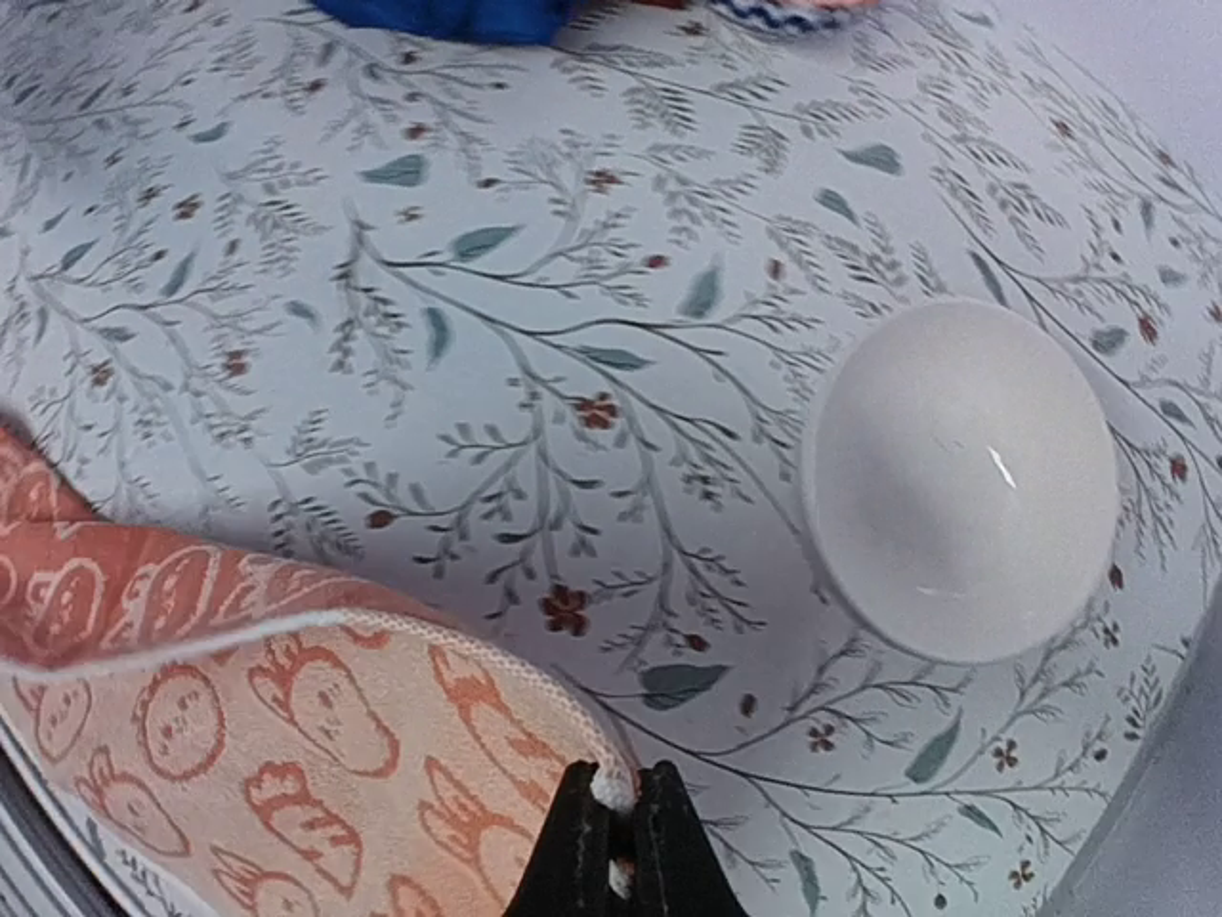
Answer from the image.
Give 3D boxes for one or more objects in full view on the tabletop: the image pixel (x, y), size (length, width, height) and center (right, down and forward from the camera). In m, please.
1. white bowl: [959, 470]; [0.116, 0.111, 0.063]; [0.113, 0.011, 0.208] m

